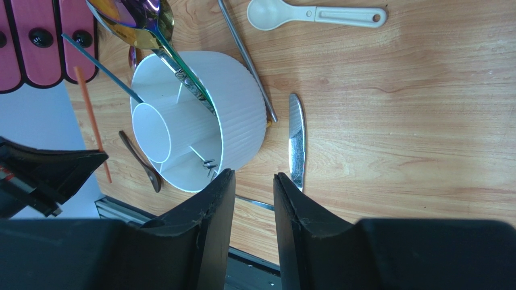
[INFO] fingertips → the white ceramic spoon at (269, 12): 186 millimetres.
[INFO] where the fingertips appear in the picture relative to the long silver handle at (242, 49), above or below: Below.
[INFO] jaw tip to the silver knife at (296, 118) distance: 152 millimetres.
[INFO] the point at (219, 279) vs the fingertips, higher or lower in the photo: Lower.
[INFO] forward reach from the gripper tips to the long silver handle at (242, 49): 191 millimetres.
